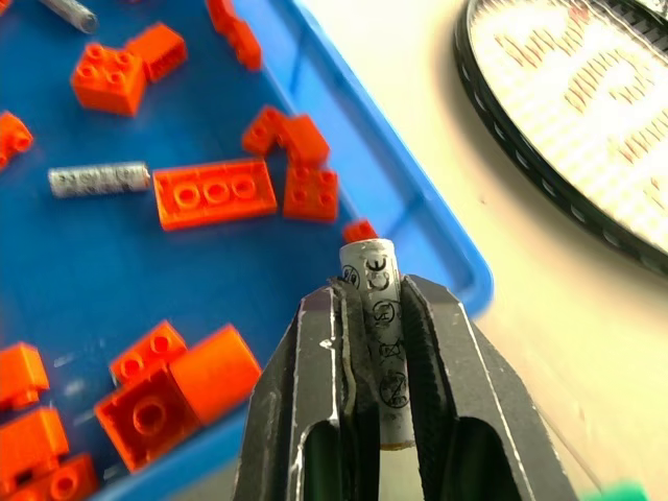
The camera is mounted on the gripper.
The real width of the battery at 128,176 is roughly 0.015 m.
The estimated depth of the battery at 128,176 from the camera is 0.214 m.
